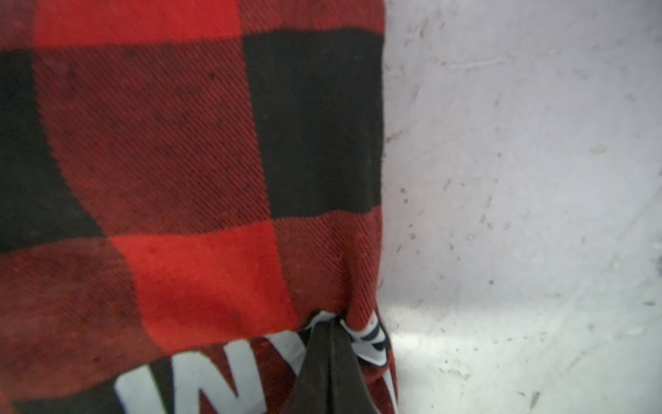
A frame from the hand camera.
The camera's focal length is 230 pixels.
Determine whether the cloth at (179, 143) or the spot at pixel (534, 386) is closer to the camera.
cloth at (179, 143)
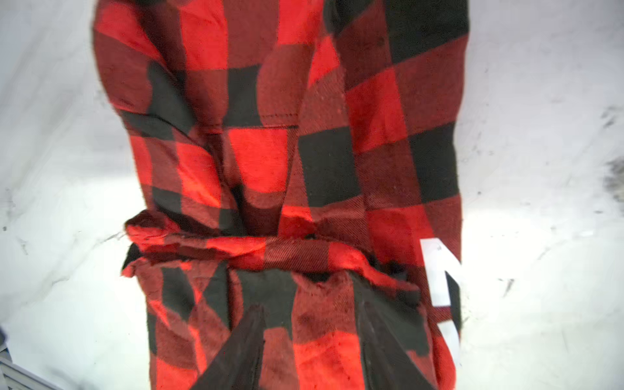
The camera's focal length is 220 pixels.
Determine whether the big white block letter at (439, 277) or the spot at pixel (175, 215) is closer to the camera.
big white block letter at (439, 277)
